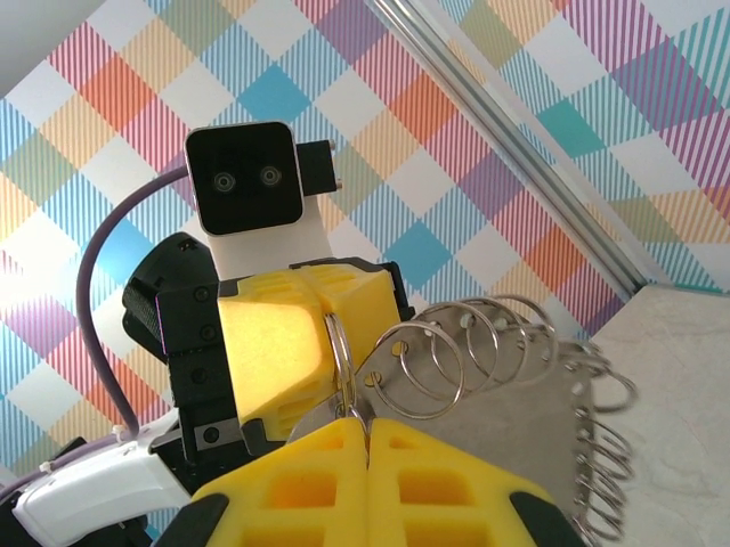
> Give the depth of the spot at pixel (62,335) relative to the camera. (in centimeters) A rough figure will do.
73 cm
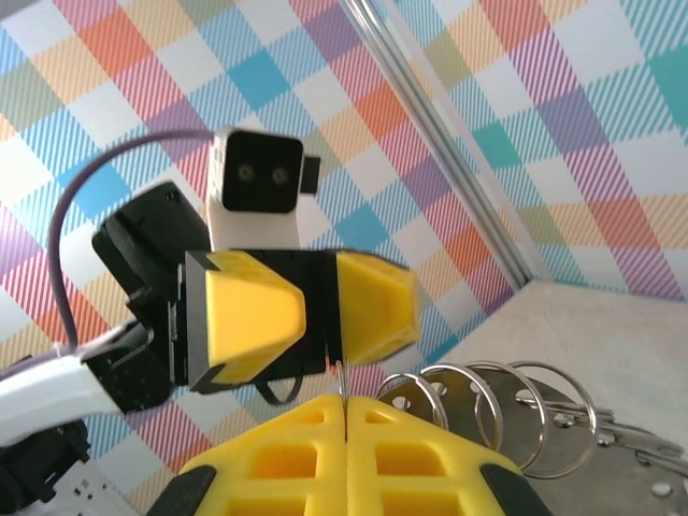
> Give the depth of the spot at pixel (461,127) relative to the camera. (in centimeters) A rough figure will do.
82 cm
